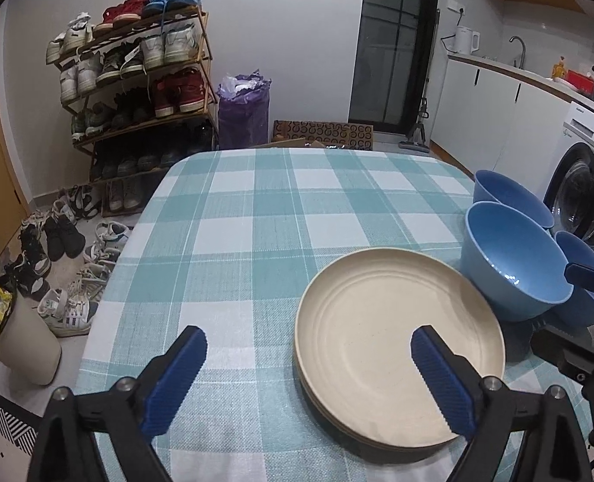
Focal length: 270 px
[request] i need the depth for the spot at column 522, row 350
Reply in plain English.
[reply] From the lens, the spot at column 522, row 350 is about 8.2 in away.
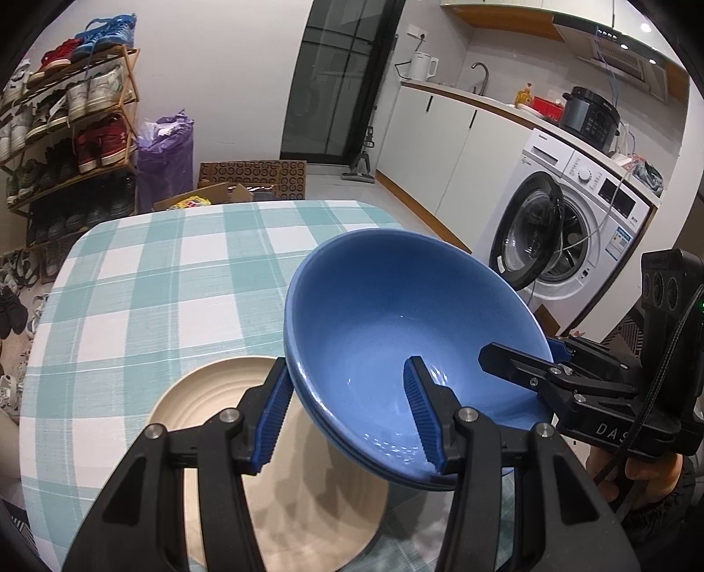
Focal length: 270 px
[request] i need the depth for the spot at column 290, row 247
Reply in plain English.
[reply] From the lens, the spot at column 290, row 247 is about 16.9 in away.
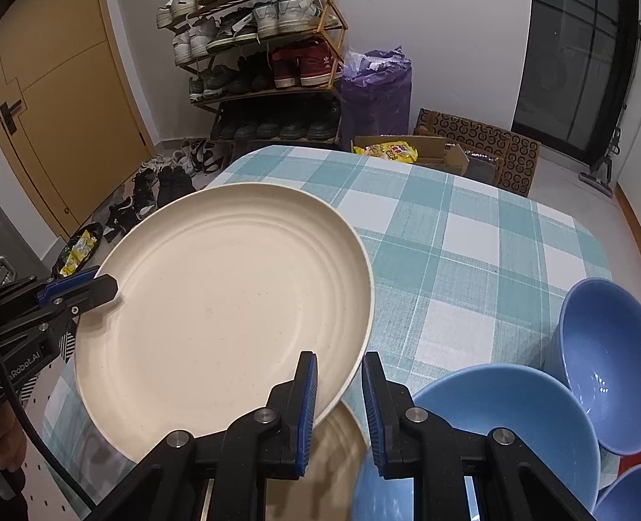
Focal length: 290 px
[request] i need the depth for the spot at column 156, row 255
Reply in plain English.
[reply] From the lens, the spot at column 156, row 255 is about 7.7 in away.
